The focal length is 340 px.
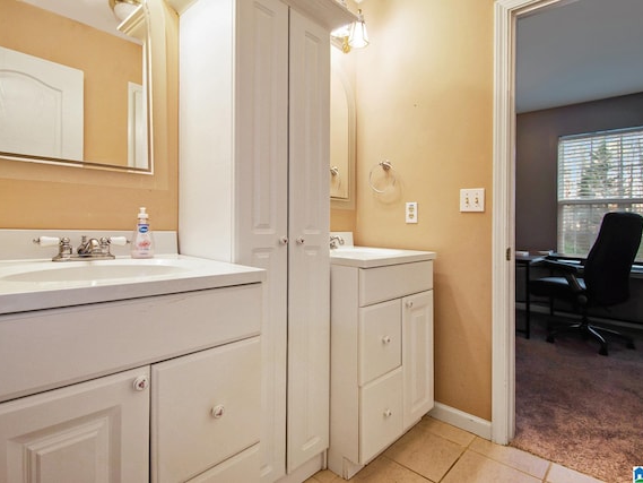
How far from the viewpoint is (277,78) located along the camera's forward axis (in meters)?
1.17

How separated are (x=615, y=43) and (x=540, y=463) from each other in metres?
2.96

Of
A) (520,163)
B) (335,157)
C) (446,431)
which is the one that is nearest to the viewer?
(446,431)

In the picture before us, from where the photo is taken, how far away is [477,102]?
162 cm

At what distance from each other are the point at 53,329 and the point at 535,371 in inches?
108

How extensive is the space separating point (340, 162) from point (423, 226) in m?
0.60

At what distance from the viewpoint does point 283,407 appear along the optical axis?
118cm

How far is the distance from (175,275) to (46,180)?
0.63 metres

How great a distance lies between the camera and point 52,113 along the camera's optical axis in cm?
105

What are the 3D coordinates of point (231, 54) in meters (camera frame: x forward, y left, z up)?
(1.06, 0.28, 0.59)

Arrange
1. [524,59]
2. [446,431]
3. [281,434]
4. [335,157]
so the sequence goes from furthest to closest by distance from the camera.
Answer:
[524,59], [335,157], [446,431], [281,434]

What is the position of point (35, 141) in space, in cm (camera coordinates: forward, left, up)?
(102, 88, 30)

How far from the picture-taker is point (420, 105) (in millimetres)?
1810

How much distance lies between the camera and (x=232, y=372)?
0.83 m

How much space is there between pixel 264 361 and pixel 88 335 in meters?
0.60

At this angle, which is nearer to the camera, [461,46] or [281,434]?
[281,434]

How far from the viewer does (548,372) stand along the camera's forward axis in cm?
235

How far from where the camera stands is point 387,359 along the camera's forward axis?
139 cm

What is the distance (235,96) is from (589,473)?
1928mm

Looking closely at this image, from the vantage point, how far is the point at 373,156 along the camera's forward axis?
6.61ft

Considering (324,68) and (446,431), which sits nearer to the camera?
(324,68)

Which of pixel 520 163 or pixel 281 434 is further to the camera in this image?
pixel 520 163

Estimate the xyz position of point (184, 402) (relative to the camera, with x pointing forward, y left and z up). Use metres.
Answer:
(0.75, 0.31, -0.36)
